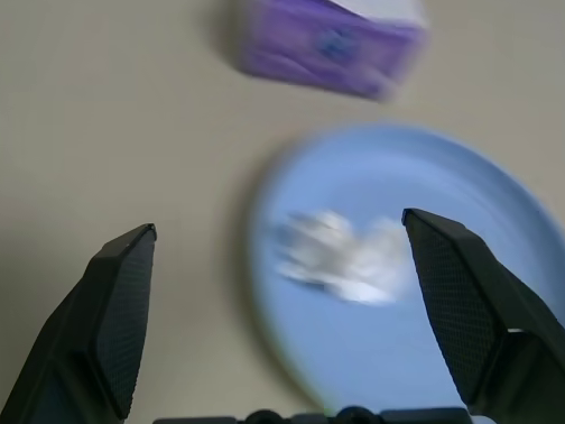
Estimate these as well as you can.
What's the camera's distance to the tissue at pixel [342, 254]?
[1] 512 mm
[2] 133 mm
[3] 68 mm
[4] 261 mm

[4]

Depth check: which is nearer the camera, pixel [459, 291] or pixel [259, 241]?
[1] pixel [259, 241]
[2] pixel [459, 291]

[2]

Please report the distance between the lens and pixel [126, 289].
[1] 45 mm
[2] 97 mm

[2]

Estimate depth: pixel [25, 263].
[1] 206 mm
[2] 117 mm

[1]

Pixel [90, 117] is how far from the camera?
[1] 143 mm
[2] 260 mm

[2]

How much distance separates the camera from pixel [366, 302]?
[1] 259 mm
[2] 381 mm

[1]

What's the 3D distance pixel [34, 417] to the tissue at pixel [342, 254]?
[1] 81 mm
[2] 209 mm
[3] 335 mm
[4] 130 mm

[2]

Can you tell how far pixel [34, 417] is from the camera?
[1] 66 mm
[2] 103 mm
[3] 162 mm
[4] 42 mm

[1]

